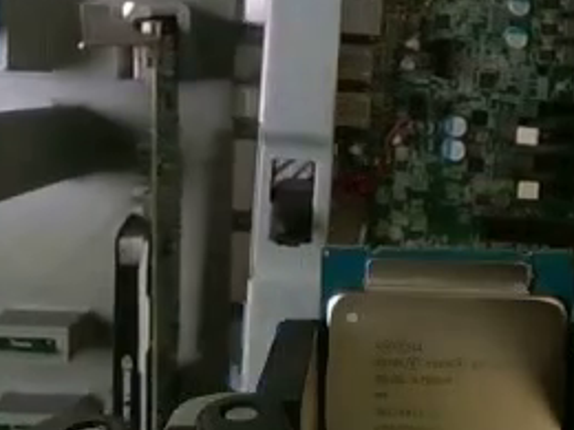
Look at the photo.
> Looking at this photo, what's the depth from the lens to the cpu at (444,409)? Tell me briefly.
Maybe 14.6cm.
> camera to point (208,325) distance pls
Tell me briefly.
Depth: 37.8cm.
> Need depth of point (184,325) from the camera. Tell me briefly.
Close to 38.0cm.
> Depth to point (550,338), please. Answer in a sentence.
It's roughly 14.3cm from the lens.
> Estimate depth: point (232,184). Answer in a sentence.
That's 37.0cm.
